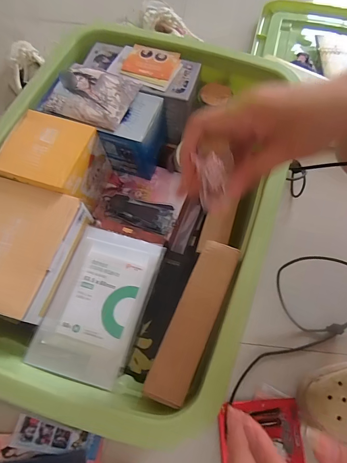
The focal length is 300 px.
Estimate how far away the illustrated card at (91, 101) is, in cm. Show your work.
Edge pixels: (55, 86), (129, 108)
Physical size: about 9.7 cm
Apparent size = sqrt((129 - 55)^2 + (108 - 86)^2) = 77 px
Depth = focal length * physical size / apparent size = 300 * 9.7 / 77 = 37.8 cm
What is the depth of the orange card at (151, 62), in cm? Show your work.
Edge pixels: (126, 57), (177, 69)
Physical size: about 7.1 cm
Apparent size = sqrt((177 - 126)^2 + (69 - 57)^2) = 52 px
Depth = focal length * physical size / apparent size = 300 * 7.1 / 52 = 41.0 cm
